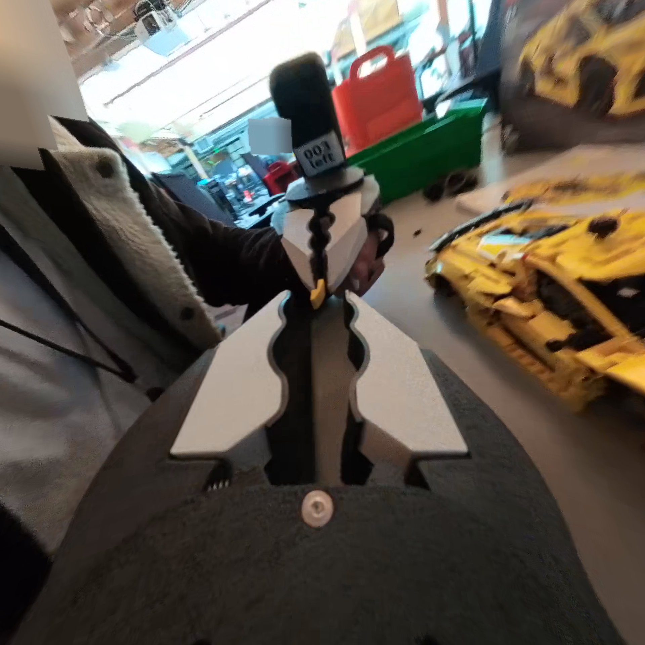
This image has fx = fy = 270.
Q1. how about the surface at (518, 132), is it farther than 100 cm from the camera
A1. no

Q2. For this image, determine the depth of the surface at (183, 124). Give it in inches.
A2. The depth is 193.6 in.

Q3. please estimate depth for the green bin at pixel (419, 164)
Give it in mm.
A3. It's about 563 mm away.

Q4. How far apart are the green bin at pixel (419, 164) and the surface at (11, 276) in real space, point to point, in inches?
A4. Approximately 25.1 in.

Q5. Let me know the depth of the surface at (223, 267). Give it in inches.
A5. It's 16.4 in away.

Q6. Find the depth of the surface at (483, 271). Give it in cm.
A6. Roughly 21.7 cm.

